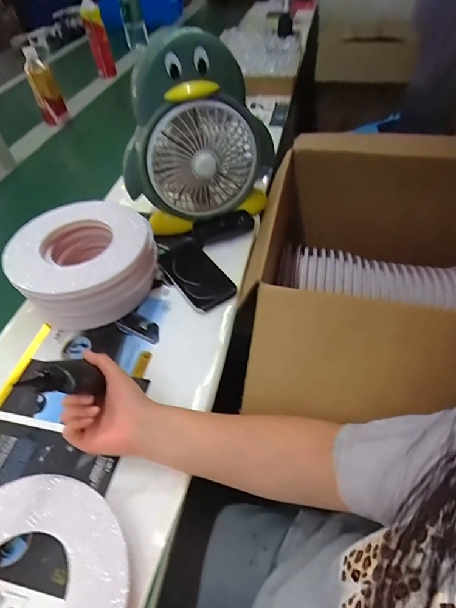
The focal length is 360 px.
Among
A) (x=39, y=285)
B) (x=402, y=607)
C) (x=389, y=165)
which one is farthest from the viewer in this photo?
(x=389, y=165)

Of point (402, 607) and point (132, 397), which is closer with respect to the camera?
point (402, 607)

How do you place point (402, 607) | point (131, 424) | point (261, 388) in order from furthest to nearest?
point (261, 388) → point (131, 424) → point (402, 607)

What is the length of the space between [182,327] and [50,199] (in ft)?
3.038

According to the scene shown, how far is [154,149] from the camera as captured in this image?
1.870 ft

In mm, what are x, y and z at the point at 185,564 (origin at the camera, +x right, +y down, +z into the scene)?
(-56, 339, 462)

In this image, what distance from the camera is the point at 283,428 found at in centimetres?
41.1

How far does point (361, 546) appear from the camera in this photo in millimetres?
294

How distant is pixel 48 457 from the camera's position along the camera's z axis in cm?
41.4

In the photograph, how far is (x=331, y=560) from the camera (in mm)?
383

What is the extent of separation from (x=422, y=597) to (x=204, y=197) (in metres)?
0.597

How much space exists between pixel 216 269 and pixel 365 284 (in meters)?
0.418

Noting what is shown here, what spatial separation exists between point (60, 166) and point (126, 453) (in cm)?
106.5

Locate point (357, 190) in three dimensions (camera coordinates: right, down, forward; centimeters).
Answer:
(33.2, -29.0, 90.8)

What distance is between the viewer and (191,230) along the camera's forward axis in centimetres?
65.3

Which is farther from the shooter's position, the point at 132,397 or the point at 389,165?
the point at 389,165

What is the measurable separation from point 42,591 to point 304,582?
0.259 m

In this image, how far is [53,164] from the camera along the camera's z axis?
1133 millimetres

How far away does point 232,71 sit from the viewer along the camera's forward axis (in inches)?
21.40

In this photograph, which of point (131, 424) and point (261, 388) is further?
point (261, 388)

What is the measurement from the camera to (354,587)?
0.896ft

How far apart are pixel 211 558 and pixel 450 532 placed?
0.327 meters

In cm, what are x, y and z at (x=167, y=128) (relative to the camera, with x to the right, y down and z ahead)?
(-9.4, -27.2, 55.0)
